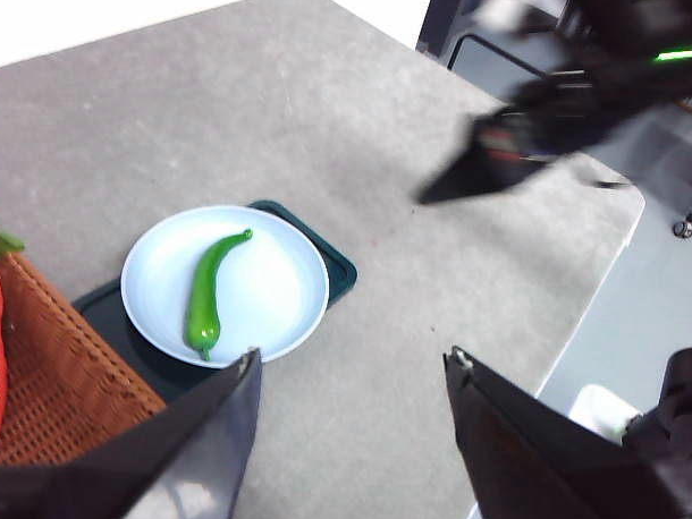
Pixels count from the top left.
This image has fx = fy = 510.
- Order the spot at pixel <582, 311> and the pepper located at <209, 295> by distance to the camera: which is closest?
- The pepper located at <209, 295> is closest.
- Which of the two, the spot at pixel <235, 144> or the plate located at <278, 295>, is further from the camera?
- That would be the spot at pixel <235, 144>.
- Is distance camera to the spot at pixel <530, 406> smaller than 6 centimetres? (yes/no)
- No.
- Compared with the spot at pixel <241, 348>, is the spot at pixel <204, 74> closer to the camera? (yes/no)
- No.
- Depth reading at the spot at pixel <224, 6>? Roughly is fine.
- 95 centimetres or so.
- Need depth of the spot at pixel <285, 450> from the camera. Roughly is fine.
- It's 8 centimetres away.
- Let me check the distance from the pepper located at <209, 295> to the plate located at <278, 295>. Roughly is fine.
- 8 centimetres
